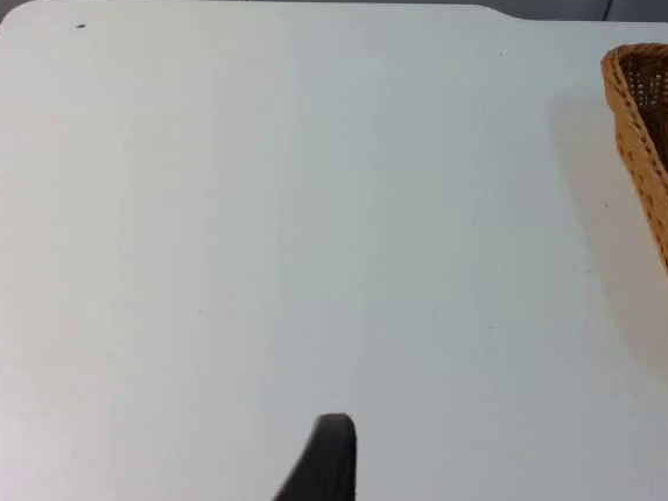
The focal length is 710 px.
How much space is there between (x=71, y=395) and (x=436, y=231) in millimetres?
285

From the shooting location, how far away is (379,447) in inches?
17.07

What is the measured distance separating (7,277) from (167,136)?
18.5 cm

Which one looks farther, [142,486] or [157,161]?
[157,161]

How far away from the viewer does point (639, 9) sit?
0.824 metres

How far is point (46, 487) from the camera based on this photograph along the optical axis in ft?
1.380

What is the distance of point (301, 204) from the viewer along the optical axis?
0.577 metres

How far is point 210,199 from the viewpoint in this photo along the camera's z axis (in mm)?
582

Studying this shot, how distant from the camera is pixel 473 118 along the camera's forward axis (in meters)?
0.652

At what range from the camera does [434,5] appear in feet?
2.589

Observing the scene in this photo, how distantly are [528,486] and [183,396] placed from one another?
0.218 metres

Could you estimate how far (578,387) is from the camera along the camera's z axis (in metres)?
0.459

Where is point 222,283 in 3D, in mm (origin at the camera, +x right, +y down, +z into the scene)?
(-81, 24, 522)

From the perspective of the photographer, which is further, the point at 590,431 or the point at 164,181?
the point at 164,181

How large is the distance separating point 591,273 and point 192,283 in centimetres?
29.2

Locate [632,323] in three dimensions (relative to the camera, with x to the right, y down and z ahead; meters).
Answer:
(0.207, 0.050, 0.493)

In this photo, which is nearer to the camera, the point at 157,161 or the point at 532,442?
the point at 532,442

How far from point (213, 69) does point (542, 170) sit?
0.330m

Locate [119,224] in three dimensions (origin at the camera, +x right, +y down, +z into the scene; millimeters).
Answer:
(-167, -20, 564)

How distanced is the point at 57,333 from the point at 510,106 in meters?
0.433

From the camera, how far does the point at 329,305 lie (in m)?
0.507
